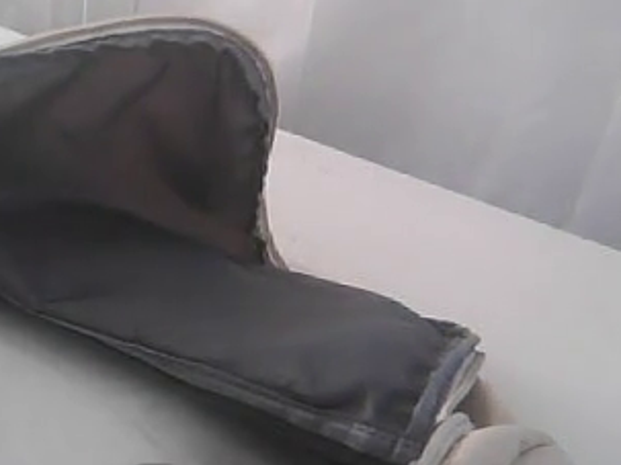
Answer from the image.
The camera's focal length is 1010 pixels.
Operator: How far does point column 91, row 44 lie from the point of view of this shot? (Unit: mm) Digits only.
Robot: 474
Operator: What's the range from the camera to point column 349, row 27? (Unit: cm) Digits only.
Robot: 82.3
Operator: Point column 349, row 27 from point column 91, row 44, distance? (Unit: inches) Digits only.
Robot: 15.0
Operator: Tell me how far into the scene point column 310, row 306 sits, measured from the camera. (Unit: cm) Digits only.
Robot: 48.6
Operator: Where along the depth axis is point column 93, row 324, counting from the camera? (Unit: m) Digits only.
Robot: 0.440
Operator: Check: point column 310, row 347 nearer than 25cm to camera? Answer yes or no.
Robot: No.
